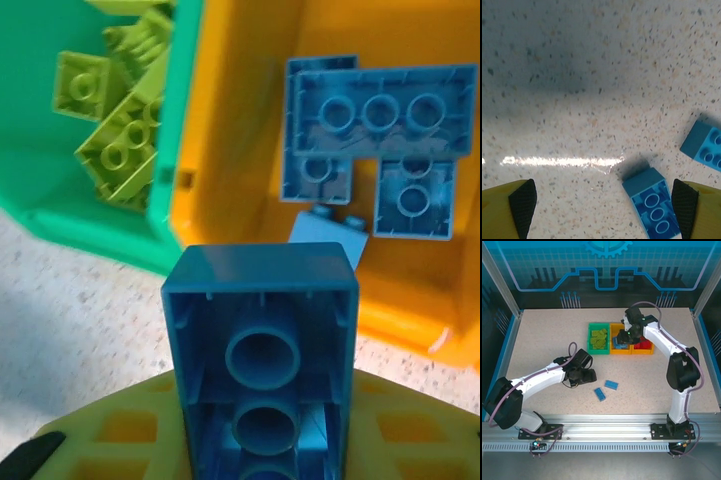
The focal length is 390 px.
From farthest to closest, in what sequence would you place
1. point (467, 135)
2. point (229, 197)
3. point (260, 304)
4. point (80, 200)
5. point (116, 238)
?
point (80, 200) → point (116, 238) → point (229, 197) → point (467, 135) → point (260, 304)

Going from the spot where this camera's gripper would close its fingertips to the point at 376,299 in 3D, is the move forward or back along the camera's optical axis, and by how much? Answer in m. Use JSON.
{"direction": "forward", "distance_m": 0.065}

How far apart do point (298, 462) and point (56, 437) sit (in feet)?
0.151

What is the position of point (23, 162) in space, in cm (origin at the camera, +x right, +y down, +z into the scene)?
(-11.4, -4.1, 21.2)

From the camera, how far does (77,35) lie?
0.717 ft

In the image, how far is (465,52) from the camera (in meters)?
0.167

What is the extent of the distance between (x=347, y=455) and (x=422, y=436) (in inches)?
0.56

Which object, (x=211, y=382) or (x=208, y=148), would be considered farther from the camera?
(x=208, y=148)

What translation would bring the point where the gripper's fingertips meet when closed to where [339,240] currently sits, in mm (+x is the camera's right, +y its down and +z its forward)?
(36, -35, 73)

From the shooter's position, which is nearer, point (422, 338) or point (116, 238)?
point (422, 338)

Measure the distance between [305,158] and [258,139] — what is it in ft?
0.076

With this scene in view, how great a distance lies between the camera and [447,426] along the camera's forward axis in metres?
0.062

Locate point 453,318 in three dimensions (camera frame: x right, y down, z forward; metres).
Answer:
(0.084, 0.031, 0.149)

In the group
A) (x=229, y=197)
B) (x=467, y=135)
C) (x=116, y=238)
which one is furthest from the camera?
(x=116, y=238)

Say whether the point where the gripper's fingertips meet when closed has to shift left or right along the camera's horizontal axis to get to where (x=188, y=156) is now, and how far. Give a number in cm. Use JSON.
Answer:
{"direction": "left", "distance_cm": 2.5}

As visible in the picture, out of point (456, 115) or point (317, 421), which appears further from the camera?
point (456, 115)

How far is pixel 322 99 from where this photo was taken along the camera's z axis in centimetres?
15.5

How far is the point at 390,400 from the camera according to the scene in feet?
0.234

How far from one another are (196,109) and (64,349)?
0.220m

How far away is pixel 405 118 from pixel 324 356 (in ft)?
0.351

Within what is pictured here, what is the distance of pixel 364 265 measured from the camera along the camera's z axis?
19.3cm

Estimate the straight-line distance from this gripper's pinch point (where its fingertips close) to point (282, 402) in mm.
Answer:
25

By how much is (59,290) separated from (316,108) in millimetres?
218

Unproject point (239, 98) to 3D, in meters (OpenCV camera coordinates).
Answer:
(0.000, -0.054, 0.151)

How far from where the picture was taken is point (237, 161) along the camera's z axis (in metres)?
0.163

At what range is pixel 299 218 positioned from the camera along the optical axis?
0.559ft

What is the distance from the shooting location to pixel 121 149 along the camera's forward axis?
0.202 meters
